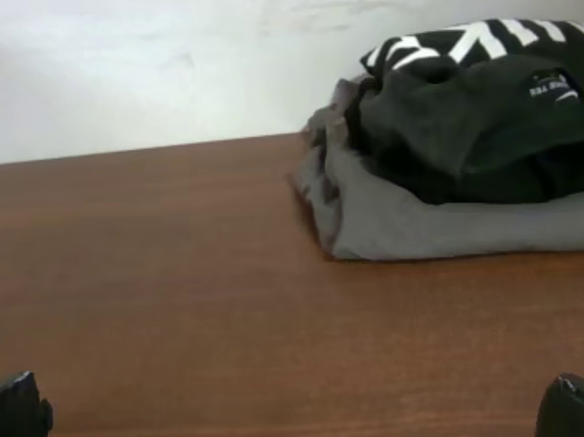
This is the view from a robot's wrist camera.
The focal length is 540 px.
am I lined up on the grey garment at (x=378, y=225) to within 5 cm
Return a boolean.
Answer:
False
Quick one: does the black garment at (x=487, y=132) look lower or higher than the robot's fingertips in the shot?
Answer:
Higher
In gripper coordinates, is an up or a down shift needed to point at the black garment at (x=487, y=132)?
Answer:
down
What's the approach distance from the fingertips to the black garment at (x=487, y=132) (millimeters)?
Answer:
307
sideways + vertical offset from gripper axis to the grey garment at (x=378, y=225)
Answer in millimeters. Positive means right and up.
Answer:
(62, -103)
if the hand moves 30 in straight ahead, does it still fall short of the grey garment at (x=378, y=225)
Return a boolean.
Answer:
False
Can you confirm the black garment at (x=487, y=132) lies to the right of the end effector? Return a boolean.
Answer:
True
